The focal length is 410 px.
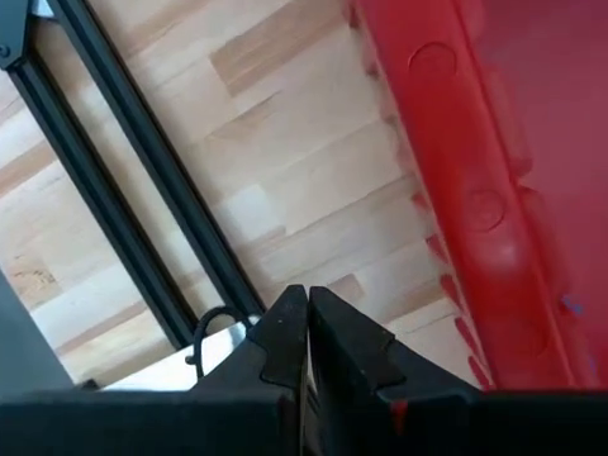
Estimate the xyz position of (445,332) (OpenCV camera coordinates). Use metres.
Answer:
(0.104, 0.077, 0.311)

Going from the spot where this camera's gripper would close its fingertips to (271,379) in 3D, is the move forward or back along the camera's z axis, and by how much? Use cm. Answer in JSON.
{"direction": "back", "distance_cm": 5.0}

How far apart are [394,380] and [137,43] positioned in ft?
1.001

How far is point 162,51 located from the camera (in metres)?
0.287

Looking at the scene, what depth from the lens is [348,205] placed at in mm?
299

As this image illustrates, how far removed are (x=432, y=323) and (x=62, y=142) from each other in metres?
0.306

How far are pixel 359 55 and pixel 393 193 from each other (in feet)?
0.315

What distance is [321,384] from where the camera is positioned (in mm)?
88

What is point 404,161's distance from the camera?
29.0 cm

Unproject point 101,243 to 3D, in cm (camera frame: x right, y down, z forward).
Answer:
(-16.4, 1.3, 32.0)

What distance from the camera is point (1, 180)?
1.034ft

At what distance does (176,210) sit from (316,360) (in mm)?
227

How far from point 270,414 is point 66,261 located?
13.81 inches

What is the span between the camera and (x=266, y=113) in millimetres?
291

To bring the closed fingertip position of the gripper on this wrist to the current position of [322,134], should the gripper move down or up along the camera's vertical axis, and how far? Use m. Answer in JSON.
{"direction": "up", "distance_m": 0.085}

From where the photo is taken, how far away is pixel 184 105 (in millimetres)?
294

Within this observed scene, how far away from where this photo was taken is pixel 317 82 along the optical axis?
0.930ft

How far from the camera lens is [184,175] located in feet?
0.974

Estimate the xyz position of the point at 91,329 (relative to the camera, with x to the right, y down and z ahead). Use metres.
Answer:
(-0.182, 0.088, 0.336)

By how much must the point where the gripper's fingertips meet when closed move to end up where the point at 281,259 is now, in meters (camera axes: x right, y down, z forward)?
(-0.018, 0.003, 0.201)

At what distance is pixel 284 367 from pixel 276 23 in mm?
268

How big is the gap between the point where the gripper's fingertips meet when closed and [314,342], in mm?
21
